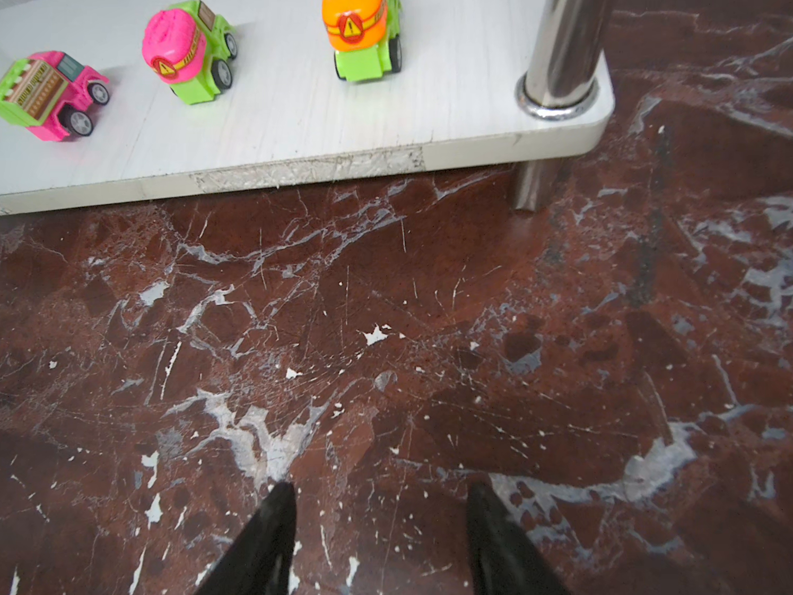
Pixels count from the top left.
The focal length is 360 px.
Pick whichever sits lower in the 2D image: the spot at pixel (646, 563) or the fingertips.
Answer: the spot at pixel (646, 563)
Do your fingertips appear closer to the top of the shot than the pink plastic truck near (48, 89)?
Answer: no
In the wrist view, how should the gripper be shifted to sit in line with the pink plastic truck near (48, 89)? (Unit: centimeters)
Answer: left: 17.3, then up: 9.3
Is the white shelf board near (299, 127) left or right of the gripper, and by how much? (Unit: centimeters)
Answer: left: 3.5
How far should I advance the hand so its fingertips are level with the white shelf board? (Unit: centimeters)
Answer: 12.8
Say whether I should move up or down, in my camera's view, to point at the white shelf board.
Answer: up
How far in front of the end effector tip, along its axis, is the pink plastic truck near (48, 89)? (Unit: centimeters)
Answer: 15.8
